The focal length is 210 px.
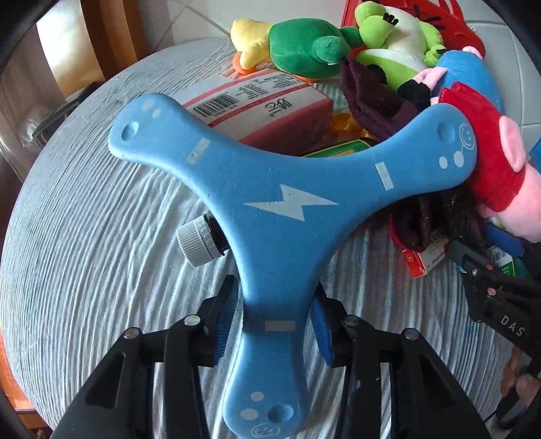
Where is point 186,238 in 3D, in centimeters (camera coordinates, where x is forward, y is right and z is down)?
(10.7, -4.5, 0.6)

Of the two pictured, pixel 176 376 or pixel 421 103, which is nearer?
pixel 176 376

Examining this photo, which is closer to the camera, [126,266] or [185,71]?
[126,266]

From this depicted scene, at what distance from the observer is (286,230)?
0.091 metres

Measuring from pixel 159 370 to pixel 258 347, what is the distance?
8.4 centimetres

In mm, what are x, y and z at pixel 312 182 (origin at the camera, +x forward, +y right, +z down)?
(93, 20, -21)

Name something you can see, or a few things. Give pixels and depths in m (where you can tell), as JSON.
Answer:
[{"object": "blue three-armed foam boomerang", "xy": [281, 209], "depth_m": 0.091}, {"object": "grey cap", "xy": [200, 241], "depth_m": 0.107}, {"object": "grey striped cloth", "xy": [101, 236], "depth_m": 0.141}, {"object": "frog plush", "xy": [392, 37]}, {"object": "green duck plush", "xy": [304, 47]}, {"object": "pig plush", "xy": [490, 169]}]

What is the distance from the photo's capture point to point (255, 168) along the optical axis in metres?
0.092

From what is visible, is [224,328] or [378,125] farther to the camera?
[378,125]

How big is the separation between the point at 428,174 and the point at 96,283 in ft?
0.816

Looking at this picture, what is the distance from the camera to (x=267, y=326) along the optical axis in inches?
3.45

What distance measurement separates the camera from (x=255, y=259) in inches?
3.55

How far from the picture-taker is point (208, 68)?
10.49 inches

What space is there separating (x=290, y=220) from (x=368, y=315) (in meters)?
0.095

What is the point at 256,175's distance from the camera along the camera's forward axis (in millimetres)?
92

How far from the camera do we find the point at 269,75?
0.507ft

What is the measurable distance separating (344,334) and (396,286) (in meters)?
0.094

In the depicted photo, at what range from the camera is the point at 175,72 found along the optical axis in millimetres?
266
